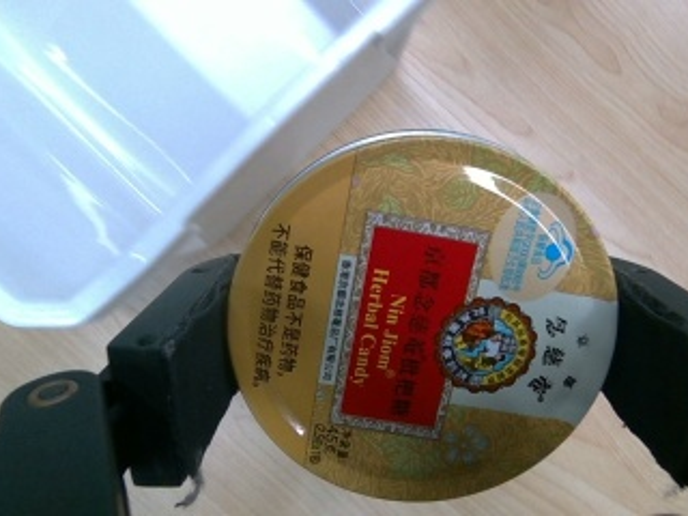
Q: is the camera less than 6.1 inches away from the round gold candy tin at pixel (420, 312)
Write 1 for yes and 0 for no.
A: 1
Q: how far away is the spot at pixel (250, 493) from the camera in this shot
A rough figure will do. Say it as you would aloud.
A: Ten inches.
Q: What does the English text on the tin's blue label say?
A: The label is red, and it says "Nin Jiom Herbal Candy".
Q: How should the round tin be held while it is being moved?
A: Grip it firmly by its sides, without crushing it.
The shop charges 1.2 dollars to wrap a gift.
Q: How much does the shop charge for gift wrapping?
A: 1.2 dollars
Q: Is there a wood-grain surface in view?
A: Yes, there is.
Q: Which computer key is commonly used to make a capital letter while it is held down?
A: The Shift key
